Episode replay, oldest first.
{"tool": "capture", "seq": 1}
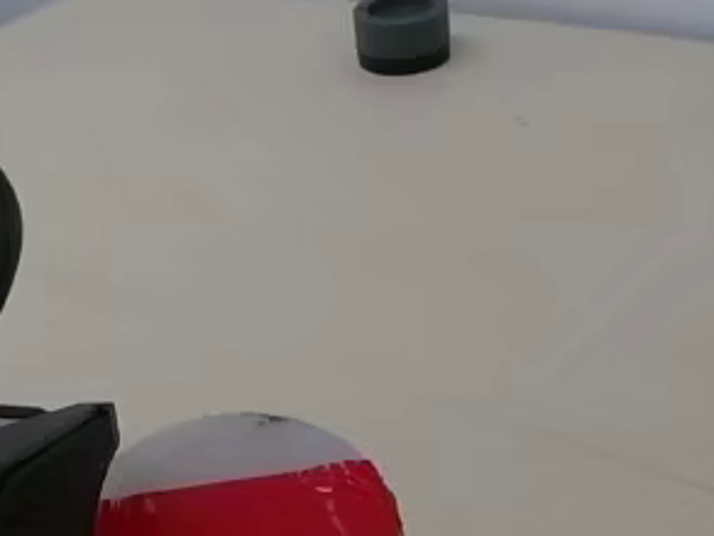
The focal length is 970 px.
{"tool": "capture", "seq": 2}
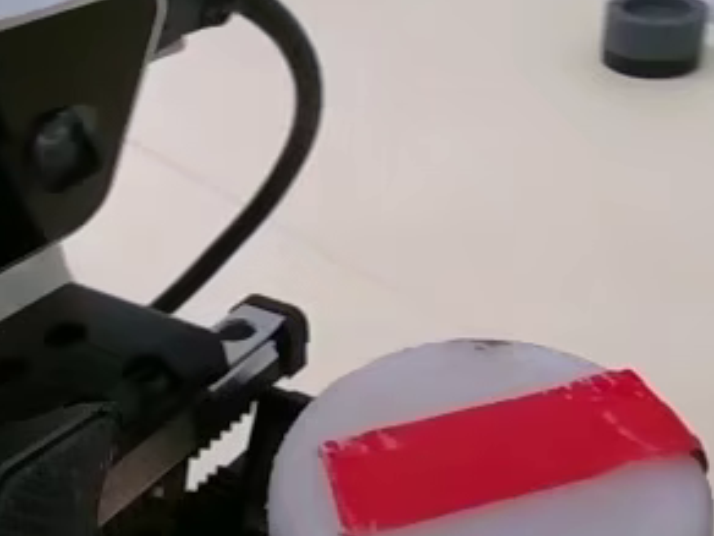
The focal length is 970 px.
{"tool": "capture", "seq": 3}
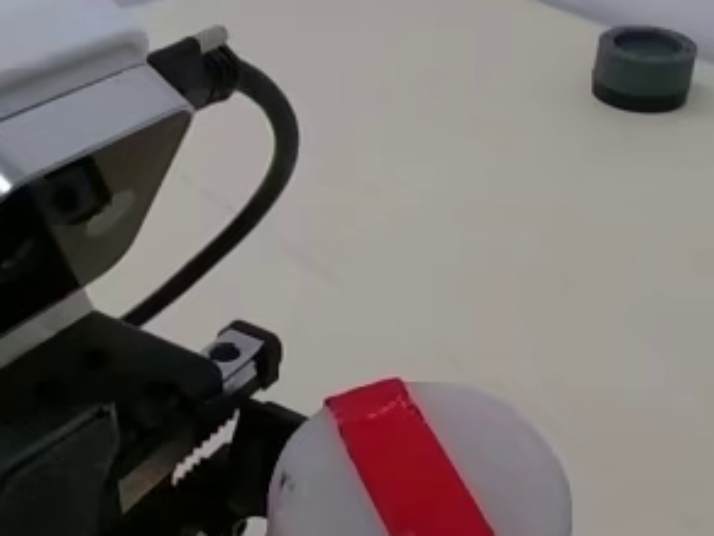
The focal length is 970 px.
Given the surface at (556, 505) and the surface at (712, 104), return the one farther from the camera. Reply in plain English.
Probably the surface at (712, 104).
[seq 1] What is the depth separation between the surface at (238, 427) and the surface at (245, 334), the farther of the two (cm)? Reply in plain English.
Estimated 32.4cm.
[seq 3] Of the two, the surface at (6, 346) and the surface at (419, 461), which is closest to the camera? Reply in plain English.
Looks like the surface at (419, 461).
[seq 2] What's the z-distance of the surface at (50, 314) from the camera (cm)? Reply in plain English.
14.2cm.
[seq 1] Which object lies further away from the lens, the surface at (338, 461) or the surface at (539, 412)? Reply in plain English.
The more distant is the surface at (539, 412).
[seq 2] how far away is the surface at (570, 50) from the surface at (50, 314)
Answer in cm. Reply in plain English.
Roughly 57.4cm in a straight line.
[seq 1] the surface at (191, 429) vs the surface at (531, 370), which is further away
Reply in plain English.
I'd go with the surface at (531, 370).
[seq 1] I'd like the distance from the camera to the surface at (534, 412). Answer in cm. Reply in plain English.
It's about 37.3cm away.
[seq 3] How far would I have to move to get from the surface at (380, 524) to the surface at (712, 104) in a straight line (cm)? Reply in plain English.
~60.9cm
